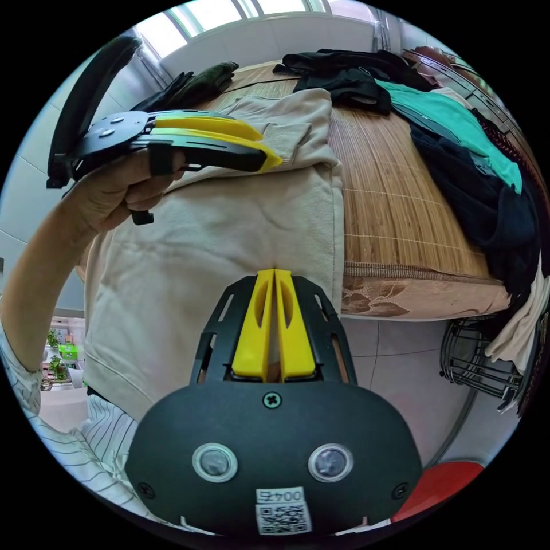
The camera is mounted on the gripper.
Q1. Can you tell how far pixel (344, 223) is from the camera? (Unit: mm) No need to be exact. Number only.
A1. 180

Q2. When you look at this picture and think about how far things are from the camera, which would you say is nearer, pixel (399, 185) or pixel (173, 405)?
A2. pixel (173, 405)

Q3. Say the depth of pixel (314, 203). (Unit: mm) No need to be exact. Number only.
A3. 177

